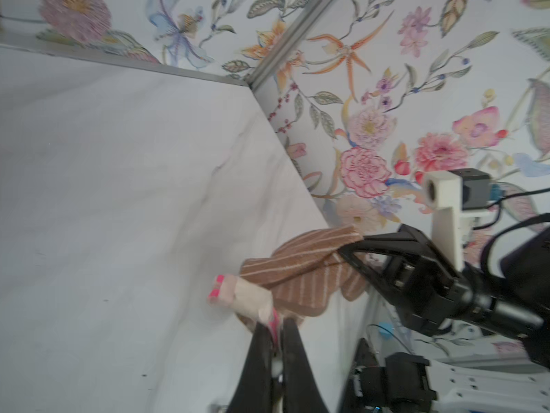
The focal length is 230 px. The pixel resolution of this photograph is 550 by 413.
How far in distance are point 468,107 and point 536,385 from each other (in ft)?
1.669

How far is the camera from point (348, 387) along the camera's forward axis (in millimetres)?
474

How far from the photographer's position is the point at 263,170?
0.580 metres

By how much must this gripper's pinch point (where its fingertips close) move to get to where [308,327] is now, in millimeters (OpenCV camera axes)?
(64, 180, 373)

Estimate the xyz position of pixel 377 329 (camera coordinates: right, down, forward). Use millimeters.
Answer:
(292, 326, 650)

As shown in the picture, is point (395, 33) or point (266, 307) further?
point (395, 33)

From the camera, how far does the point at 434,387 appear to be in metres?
0.389

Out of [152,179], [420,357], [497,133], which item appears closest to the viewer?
[152,179]

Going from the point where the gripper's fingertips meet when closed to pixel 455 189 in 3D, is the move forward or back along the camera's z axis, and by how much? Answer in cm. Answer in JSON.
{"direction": "forward", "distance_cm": 9.9}

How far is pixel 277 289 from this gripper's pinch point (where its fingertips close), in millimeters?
179

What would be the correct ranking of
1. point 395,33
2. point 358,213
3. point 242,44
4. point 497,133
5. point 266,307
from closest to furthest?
point 266,307, point 497,133, point 395,33, point 242,44, point 358,213

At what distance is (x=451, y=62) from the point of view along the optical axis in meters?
0.508

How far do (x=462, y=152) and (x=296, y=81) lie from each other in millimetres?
486

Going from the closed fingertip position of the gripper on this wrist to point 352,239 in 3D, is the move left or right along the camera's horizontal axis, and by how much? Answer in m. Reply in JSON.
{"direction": "right", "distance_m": 0.077}

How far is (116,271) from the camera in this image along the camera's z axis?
28.7cm

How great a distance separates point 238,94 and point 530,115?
681 millimetres

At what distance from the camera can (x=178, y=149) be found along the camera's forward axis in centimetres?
42.4

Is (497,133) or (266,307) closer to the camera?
(266,307)

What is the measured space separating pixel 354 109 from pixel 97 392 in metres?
0.711

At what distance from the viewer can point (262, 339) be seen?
0.075 metres

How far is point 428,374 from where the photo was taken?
1.329 ft

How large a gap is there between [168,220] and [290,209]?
0.312 meters

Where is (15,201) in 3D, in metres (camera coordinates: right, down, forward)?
(-0.269, -0.005, 0.253)

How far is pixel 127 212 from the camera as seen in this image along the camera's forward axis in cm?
32.2

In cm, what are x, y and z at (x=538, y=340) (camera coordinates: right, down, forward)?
(25.0, 11.9, 21.0)

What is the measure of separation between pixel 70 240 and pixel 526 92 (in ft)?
2.704
